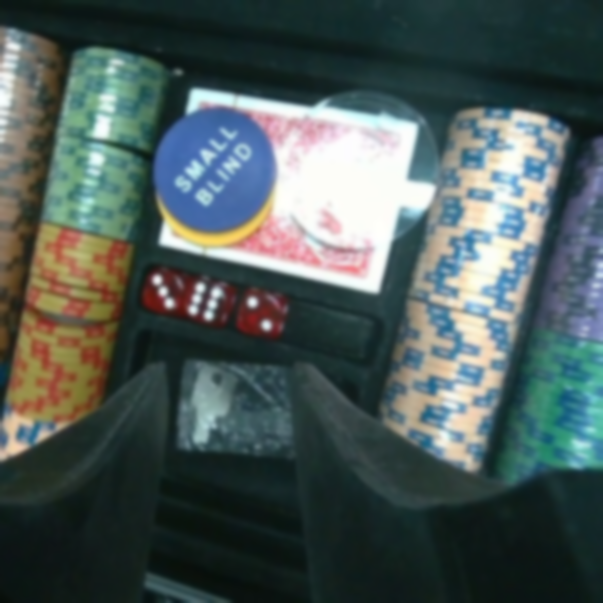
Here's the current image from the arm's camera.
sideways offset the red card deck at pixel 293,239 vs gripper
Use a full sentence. Compared with the fingertips, the red card deck at pixel 293,239 sits off to the side by 1.0 inches to the right.
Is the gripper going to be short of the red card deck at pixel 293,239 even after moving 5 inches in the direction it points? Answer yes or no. No.
